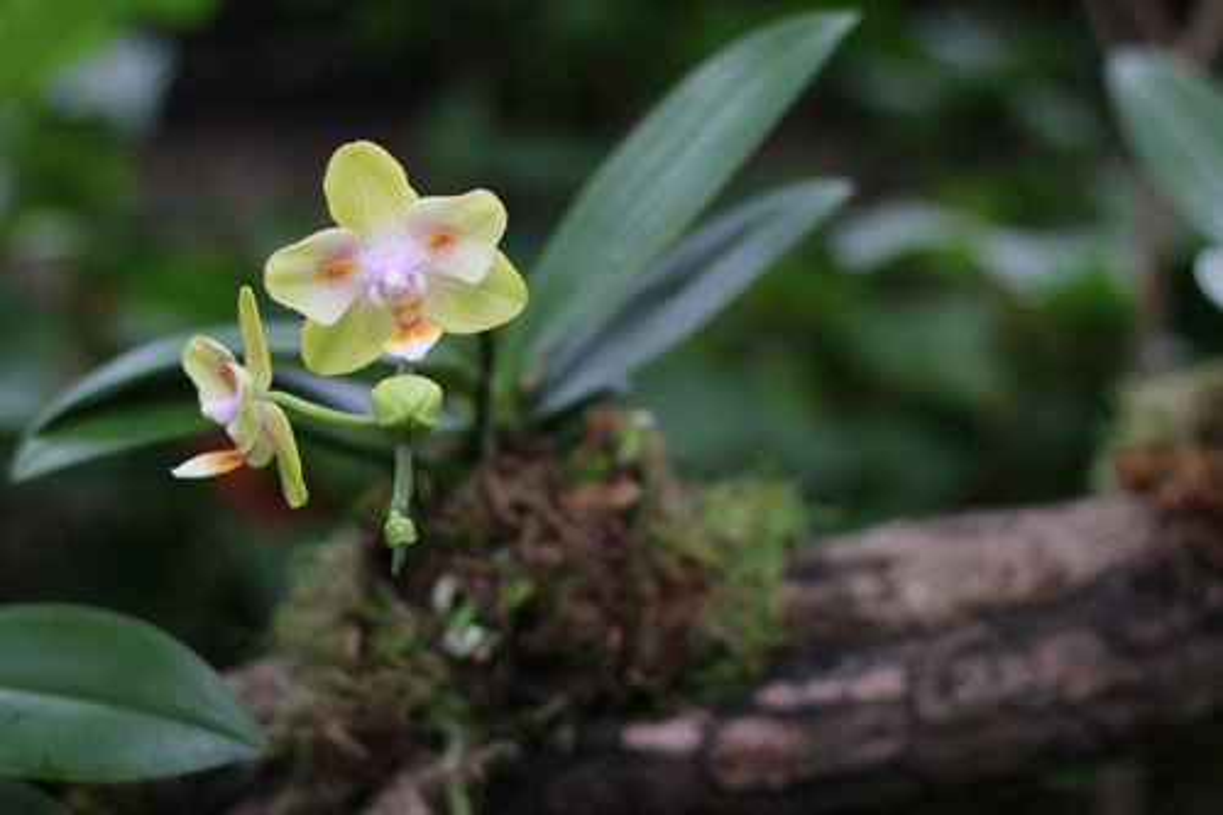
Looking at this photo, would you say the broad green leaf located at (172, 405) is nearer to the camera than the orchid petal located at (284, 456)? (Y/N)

N

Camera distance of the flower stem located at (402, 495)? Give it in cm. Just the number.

34.7

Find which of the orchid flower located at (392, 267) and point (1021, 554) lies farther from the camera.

point (1021, 554)

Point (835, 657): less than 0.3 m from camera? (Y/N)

N

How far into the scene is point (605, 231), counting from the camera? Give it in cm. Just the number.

46.6

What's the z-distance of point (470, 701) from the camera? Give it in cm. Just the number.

45.7

